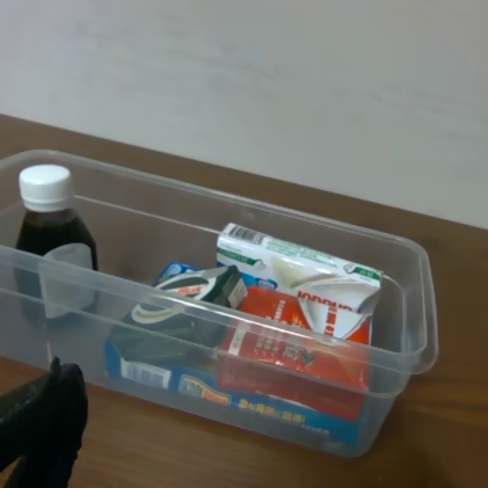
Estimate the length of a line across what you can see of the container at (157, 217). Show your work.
Real span ≈ 15.4 cm
Edge pixels: (133, 394), (188, 184)
Span in pixels = √((188 - 133)² + (394 - 184)²) = 217 px
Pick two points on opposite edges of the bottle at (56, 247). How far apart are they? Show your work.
Real span ≈ 9.9 cm
Edge pixels: (56, 166), (56, 323)
Span in pixels = 323 - 166 = 157 px
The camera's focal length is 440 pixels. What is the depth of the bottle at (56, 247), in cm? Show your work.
Distance = focal length · real span / span in pixels = 440 · 9.9 / 157 = 27.7 cm
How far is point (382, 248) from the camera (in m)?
0.323
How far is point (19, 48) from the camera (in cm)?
60.0
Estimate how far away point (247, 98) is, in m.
0.572
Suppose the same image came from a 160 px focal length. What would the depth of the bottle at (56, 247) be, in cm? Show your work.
Distance = focal length · real span / span in pixels = 160 · 9.9 / 157 = 10.1 cm
